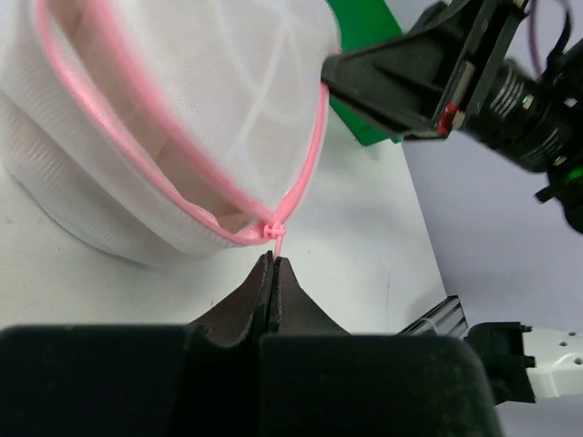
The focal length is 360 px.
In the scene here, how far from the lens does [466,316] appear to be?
73.7 cm

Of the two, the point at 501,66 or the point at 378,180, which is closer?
the point at 501,66

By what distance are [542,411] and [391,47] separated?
0.747 meters

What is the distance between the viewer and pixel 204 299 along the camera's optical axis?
286mm

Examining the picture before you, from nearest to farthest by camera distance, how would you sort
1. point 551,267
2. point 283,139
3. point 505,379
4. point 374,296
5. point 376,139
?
point 283,139 → point 505,379 → point 374,296 → point 376,139 → point 551,267

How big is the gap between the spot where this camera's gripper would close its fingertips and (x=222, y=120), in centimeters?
6.1

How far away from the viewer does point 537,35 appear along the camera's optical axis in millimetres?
631

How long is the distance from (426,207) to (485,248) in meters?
0.144

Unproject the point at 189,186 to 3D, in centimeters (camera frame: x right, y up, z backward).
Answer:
(-3.7, 1.3, -13.1)

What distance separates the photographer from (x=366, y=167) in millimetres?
586

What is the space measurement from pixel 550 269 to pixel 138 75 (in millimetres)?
749

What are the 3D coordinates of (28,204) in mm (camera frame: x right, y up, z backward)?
(-157, 10, -212)

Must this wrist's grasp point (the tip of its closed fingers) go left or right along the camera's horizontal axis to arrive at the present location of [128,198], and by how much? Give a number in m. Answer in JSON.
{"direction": "left", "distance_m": 0.058}

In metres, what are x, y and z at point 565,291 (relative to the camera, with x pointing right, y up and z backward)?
(0.485, -0.125, -0.622)

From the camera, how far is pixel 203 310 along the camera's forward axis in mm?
283

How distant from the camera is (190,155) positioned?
4.62 inches

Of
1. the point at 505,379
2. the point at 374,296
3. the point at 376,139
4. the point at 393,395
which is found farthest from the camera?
the point at 376,139

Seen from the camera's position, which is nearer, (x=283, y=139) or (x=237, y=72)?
(x=237, y=72)

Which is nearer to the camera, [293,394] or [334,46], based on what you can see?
[293,394]

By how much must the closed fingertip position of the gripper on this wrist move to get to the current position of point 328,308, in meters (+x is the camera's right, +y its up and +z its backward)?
(0.049, -0.082, -0.256)

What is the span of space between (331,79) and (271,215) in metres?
0.121

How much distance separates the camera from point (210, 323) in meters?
0.080

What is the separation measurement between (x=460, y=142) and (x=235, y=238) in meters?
0.709

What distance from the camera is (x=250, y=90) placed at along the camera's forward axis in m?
0.137

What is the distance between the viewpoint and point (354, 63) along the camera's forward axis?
0.227 metres

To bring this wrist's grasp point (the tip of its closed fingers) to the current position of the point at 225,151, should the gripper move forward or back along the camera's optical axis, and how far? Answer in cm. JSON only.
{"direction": "back", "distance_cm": 2.4}

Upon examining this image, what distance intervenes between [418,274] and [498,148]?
0.389 metres
